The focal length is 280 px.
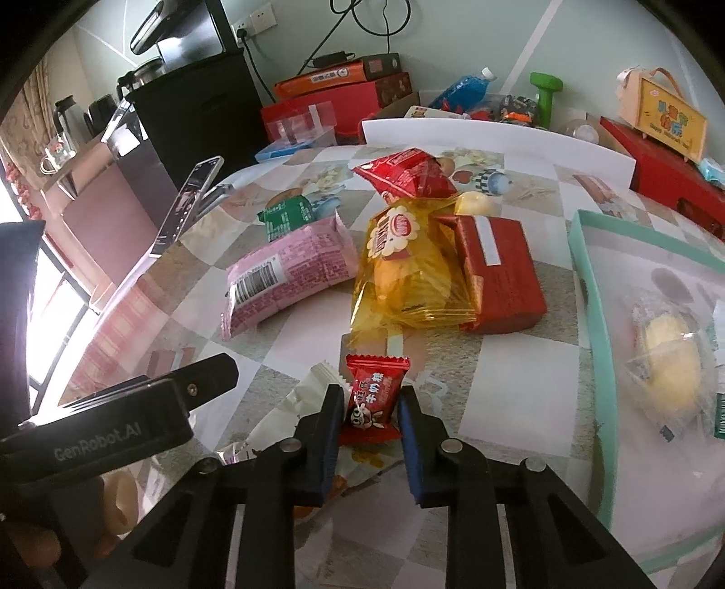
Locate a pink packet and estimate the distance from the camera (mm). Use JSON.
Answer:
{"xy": [285, 271], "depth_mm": 167}

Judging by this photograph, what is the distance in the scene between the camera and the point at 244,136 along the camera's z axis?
0.50m

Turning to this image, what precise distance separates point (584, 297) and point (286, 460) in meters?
0.19

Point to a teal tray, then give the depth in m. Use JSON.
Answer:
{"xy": [588, 289], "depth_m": 0.131}

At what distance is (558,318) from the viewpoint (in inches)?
5.67

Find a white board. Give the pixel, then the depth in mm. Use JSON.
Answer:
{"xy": [495, 139], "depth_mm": 283}

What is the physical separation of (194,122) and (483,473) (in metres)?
0.68

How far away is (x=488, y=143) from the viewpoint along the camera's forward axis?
0.954ft

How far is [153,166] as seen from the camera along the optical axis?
39.3 centimetres

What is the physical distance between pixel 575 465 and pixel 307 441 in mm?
126

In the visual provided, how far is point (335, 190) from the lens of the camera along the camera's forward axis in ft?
0.92

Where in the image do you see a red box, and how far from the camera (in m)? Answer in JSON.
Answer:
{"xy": [496, 269], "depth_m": 0.136}

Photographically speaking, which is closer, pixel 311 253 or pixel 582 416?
pixel 582 416

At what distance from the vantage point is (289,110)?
0.47 meters

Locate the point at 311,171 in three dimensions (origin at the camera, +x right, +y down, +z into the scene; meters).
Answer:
(-0.071, -0.192, 0.320)

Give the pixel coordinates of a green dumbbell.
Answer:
(546, 89)

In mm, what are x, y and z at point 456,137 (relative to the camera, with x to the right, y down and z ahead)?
(121, -246, 305)

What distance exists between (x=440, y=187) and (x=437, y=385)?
0.15 meters

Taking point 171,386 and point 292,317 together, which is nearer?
point 171,386

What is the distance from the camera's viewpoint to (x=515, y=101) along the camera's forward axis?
0.37 metres

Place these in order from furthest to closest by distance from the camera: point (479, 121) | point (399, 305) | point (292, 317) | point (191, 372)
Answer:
point (479, 121)
point (292, 317)
point (399, 305)
point (191, 372)

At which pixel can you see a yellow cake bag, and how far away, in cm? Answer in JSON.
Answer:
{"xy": [407, 267], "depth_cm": 13.4}

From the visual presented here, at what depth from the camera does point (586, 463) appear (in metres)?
0.09
